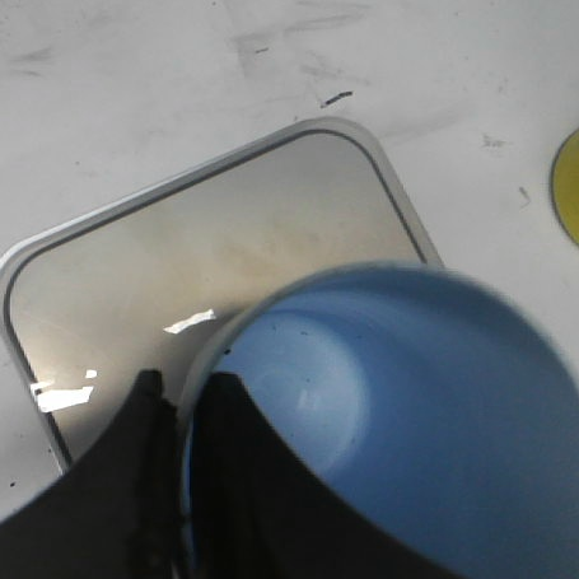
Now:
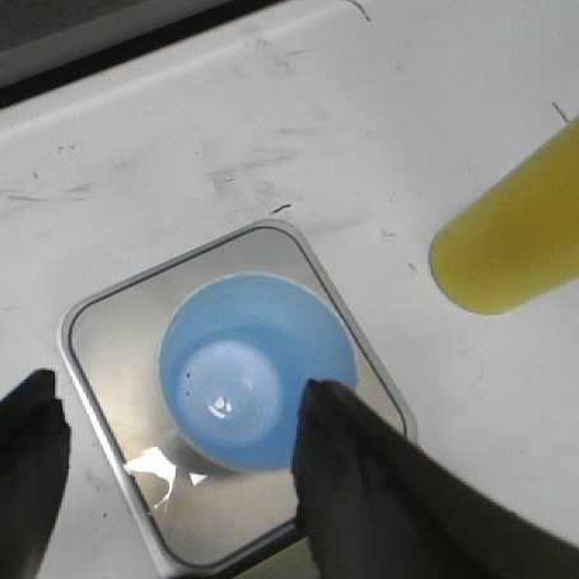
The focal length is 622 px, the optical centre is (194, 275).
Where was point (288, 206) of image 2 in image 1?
[348, 94]
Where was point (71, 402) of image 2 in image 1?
[19, 387]
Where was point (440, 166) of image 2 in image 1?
[574, 40]
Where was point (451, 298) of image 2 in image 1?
[578, 241]
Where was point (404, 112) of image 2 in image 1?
out of view
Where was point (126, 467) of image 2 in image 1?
hidden
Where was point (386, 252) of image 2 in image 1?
[488, 170]
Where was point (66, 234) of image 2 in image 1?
[12, 129]
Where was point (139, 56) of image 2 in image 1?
out of view
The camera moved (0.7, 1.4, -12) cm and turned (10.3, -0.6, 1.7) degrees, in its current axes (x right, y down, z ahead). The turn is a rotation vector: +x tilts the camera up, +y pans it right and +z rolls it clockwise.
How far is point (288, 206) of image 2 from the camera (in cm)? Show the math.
In image 1: (348, 94)
Lens distortion: small
With the camera's turn undone = (348, 94) rotated by (-10.3, 0.6, -1.7) degrees = (346, 206)
Disparity in x = 346 - 288 = 58 px
Pixels from centre = 346 - 194 = 152 px
Depth = (focal length × move right - pixels from centre × move ahead) / disparity = (622 × 0.7 - 152 × (-12)) / 58 = (435.4 - (-1824)) / 58 = 2259.4 / 58 = 39.0 cm
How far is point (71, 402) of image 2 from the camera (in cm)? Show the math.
In image 1: (19, 387)
Lens distortion: small
With the camera's turn undone = (19, 387) rotated by (-10.3, 0.6, -1.7) degrees = (22, 513)
Disparity in y = 513 - 402 = 111 px
Pixels from centre = 513 - 275 = 238 px
Depth = (focal length × move down - pixels from centre × move ahead) / disparity = (622 × 1.4 - 238 × (-12)) / 111 = (870.8 - (-2856)) / 111 = 3726.8 / 111 = 33.6 cm
